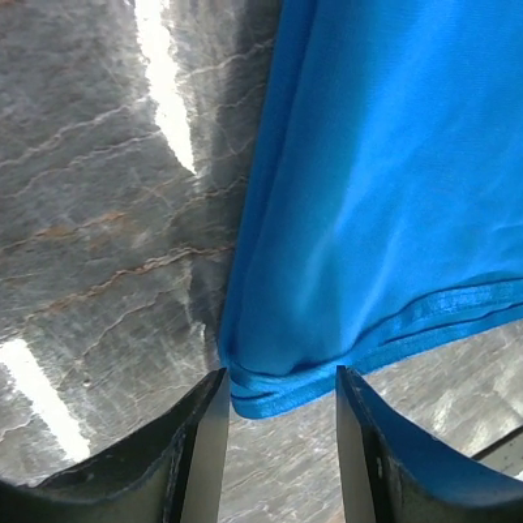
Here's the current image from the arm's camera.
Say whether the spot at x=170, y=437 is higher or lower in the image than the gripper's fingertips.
lower

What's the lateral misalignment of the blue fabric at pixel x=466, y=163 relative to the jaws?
right by 6.0 cm

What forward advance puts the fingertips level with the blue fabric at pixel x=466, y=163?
6.1 cm

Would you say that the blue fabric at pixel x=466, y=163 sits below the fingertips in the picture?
no

